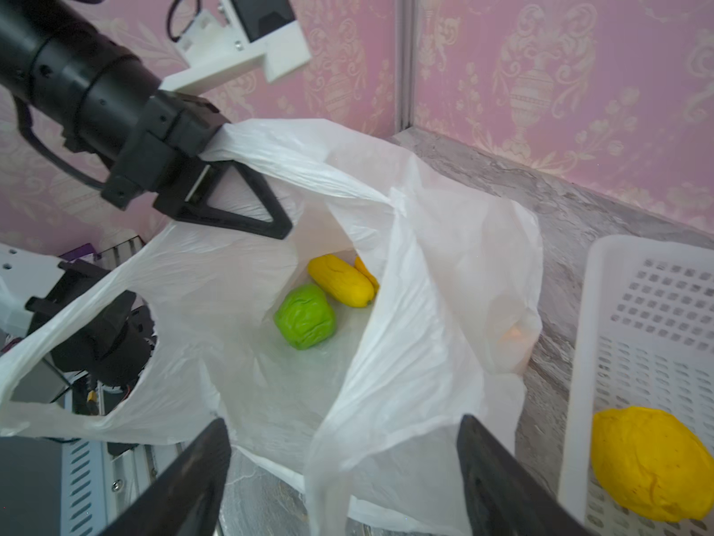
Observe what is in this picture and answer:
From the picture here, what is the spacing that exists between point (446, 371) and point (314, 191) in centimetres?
11.7

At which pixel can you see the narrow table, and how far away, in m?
(558,218), 0.519 m

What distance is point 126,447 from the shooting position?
31.8 centimetres

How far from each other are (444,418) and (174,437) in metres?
0.213

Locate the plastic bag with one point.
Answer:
[443, 278]

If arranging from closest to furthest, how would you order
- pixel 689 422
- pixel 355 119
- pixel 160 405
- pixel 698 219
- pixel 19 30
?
pixel 19 30, pixel 160 405, pixel 689 422, pixel 698 219, pixel 355 119

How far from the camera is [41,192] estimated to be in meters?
0.465

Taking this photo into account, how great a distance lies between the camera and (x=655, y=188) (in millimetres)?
514

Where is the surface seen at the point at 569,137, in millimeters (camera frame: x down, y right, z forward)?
(-227, 391, 576)

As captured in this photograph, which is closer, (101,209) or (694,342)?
(694,342)

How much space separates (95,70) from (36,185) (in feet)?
1.606

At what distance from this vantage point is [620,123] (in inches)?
20.04

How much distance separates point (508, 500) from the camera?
0.226 ft

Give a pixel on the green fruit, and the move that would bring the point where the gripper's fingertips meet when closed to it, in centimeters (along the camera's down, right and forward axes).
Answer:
(305, 317), offset (0.6, -5.6, 25.8)

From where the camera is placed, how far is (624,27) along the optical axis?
1.493ft

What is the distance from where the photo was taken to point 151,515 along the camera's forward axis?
5.9cm

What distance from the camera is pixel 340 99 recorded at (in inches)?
28.48

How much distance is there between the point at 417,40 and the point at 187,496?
891 mm

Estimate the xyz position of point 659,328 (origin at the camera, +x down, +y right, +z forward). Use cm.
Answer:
(6.1, 32.8, 34.9)

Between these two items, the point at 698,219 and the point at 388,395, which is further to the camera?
the point at 698,219
